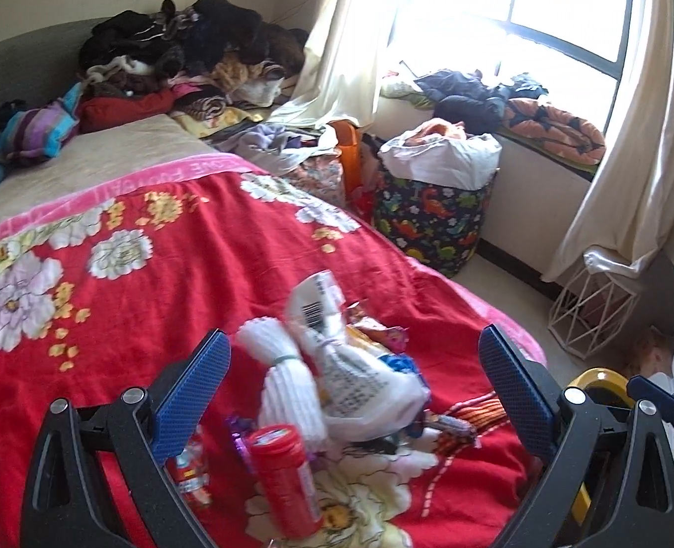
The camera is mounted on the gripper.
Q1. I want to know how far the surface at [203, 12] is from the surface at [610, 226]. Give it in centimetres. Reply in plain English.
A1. The surface at [203, 12] and the surface at [610, 226] are 224.6 cm apart.

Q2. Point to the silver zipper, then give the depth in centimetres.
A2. The camera can't see the silver zipper from here.

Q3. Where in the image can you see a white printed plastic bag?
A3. [351, 380]

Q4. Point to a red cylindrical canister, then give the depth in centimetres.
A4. [284, 477], 15.5 cm

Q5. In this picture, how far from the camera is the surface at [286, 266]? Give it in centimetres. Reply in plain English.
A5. The depth of the surface at [286, 266] is 40.3 cm.

